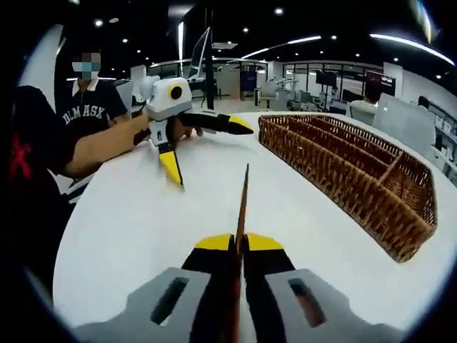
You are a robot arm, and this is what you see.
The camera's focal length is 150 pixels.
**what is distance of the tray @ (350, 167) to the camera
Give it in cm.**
The camera is 12.2 cm from the tray @ (350, 167).

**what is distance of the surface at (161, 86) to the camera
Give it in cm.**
The camera is 19.5 cm from the surface at (161, 86).

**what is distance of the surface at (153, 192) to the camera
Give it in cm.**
The camera is 17.2 cm from the surface at (153, 192).

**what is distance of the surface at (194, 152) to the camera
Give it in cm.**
The camera is 27.6 cm from the surface at (194, 152).

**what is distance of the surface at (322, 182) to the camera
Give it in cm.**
The camera is 16.5 cm from the surface at (322, 182).

